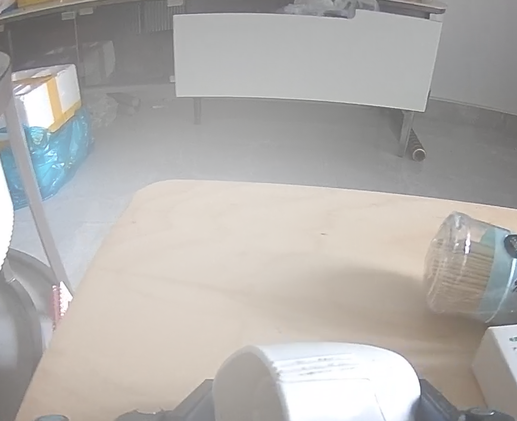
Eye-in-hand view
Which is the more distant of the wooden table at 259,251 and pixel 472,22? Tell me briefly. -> My answer is pixel 472,22.
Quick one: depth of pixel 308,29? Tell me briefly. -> It's about 0.92m away.
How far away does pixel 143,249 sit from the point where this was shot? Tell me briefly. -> Roughly 0.24m.
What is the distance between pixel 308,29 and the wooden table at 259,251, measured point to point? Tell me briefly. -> Roughly 0.80m.
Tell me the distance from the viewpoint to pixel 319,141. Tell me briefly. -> Somewhere near 1.23m.
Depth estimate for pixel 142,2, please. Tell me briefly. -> Close to 1.18m.
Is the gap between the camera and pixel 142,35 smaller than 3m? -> yes
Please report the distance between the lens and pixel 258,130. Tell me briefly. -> Depth: 1.27m.
